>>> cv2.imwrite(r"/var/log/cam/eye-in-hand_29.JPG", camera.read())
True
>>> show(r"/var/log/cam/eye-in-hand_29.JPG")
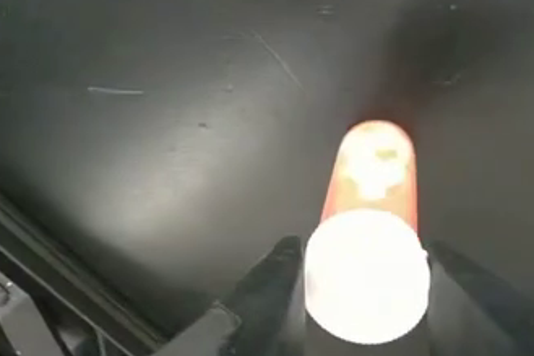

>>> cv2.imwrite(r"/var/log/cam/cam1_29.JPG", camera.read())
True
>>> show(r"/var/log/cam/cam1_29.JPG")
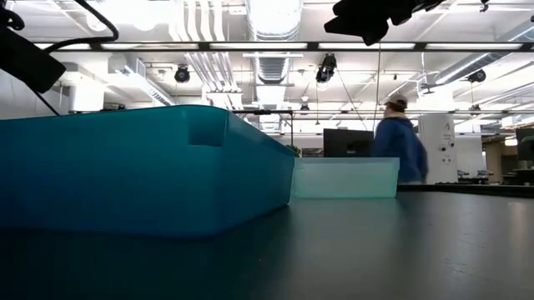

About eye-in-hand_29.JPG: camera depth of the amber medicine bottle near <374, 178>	0.119 meters
